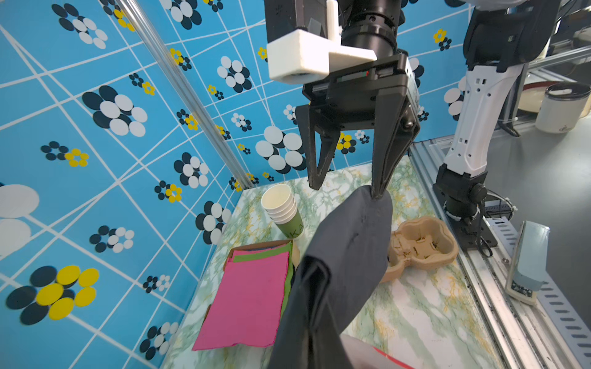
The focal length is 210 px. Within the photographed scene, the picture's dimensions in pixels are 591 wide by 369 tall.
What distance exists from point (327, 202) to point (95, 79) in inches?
27.47

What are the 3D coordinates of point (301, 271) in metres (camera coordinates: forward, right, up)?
(0.093, -0.003, -0.042)

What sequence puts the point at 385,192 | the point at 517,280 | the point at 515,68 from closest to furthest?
1. the point at 385,192
2. the point at 515,68
3. the point at 517,280

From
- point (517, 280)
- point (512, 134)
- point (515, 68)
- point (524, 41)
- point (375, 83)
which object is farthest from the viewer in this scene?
point (512, 134)

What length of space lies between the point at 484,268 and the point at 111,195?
2.804ft

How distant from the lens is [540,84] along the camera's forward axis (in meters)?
0.728

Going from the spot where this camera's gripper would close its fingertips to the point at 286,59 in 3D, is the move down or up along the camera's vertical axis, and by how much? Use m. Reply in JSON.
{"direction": "up", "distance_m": 0.114}

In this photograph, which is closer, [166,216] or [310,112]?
[310,112]

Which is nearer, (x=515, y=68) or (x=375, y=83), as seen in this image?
(x=375, y=83)

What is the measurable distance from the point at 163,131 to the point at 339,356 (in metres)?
0.775

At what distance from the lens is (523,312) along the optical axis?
0.364 metres

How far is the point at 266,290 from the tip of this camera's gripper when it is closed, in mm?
459

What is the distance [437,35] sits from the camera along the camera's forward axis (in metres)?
0.595

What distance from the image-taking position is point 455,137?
17.62 inches

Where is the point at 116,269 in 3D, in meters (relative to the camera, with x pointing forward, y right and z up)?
(0.480, -0.446, -0.215)

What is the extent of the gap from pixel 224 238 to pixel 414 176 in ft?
2.258

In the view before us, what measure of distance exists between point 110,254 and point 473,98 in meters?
0.825

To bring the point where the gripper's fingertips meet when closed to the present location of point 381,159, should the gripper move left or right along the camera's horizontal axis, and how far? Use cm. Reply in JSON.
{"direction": "right", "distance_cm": 5.8}

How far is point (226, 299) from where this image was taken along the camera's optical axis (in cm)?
51.2

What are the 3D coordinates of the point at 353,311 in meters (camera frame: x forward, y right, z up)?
(0.146, 0.032, -0.093)

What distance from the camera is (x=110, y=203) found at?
1.616 feet

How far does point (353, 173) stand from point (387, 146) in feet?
2.061

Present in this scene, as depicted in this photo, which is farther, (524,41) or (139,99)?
(139,99)

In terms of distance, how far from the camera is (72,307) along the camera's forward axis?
16.00 inches

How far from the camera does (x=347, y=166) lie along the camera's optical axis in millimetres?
864

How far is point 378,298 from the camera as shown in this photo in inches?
17.83

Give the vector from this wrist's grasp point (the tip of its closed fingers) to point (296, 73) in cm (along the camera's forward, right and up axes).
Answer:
(3.6, -0.7, 10.9)
